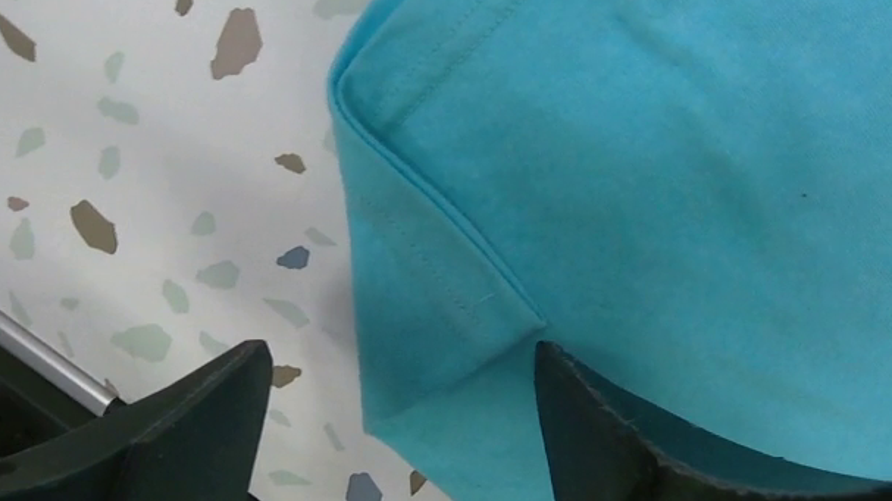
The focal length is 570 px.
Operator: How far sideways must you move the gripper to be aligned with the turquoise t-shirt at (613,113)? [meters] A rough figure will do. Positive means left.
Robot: -0.05
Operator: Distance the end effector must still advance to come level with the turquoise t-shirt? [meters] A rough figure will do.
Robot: 0.03
